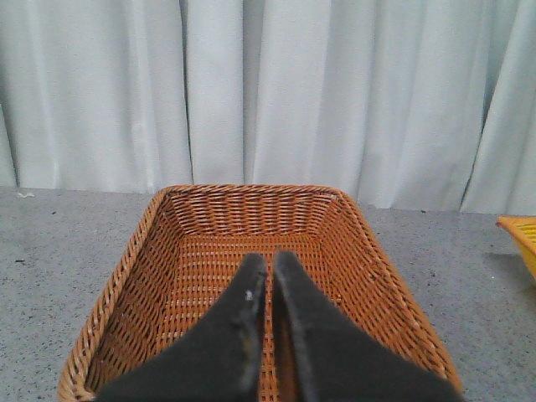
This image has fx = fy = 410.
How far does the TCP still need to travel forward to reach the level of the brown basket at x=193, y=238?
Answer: 0.360 meters.
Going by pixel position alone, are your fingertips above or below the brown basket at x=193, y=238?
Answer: Below.
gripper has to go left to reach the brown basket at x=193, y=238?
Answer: Yes.
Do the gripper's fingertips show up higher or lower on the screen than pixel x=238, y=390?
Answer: Higher.
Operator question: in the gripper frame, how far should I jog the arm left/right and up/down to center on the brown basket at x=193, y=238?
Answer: 0.088 meters to the left; 0.170 meters down.
